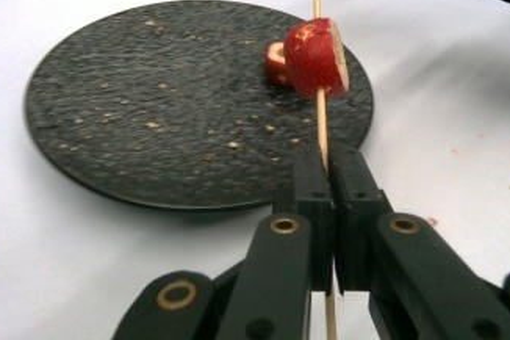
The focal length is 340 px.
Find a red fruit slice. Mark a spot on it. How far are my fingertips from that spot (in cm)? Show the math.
Where the fingertips would meet: at (318, 174), depth ≈ 11.4 cm
Red fruit slice: at (315, 63), depth ≈ 9.7 cm
Forward = object depth - fingertip depth = 9.7 - 11.4 = -1.7 cm
Right of the fingertips ≈ -0.2 cm
Down from the fingertips ≈ -3.3 cm
Straight-line distance = √(forward² + right² + down²) = √((-1.7)² + (-0.2)² + (-3.3)²) = 3.7 cm
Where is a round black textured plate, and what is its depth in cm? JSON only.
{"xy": [161, 121], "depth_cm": 20.3}
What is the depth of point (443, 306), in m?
0.049
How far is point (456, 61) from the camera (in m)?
0.314
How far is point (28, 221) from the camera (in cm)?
16.3
